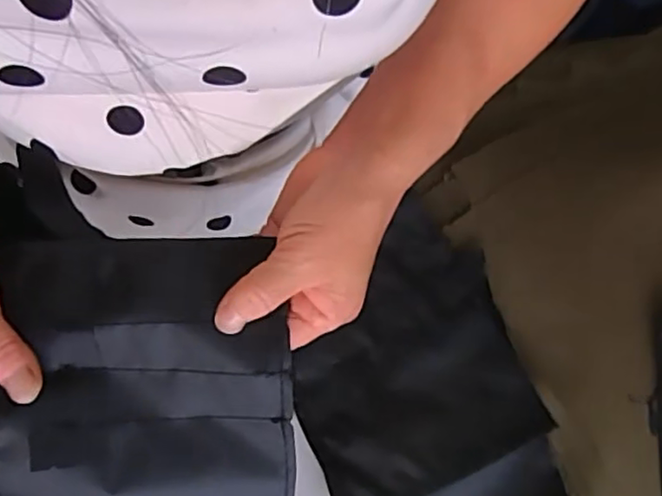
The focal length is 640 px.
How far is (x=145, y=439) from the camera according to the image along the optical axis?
1.046 ft

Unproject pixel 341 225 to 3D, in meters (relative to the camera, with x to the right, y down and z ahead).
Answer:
(0.004, -0.010, 0.304)

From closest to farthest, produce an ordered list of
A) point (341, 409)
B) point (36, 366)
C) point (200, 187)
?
point (36, 366) → point (200, 187) → point (341, 409)

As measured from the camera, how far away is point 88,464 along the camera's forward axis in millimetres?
309

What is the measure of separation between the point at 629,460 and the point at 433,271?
7.13 inches

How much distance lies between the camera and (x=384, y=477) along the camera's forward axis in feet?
1.436

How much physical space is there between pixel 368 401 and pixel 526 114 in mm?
254

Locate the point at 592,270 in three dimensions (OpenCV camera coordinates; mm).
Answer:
(182, 16, 468)

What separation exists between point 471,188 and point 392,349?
5.43 inches

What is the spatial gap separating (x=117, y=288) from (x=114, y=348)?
0.031 meters

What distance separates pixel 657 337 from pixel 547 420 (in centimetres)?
9.8

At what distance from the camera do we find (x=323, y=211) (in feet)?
0.989

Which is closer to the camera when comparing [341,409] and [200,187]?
[200,187]

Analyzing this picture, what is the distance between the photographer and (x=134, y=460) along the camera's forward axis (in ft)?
1.036

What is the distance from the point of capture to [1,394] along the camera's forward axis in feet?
0.979

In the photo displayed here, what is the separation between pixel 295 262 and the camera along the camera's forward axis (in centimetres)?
29.8

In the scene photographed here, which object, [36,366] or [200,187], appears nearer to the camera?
[36,366]

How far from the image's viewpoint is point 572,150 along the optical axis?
19.66 inches

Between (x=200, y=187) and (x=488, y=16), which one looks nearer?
(x=488, y=16)

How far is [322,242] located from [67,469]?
0.550ft

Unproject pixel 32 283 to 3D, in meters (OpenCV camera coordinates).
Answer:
(-0.153, 0.018, 0.317)

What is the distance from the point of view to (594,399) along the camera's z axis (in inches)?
17.81

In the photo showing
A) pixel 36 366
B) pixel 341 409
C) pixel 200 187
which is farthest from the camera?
pixel 341 409
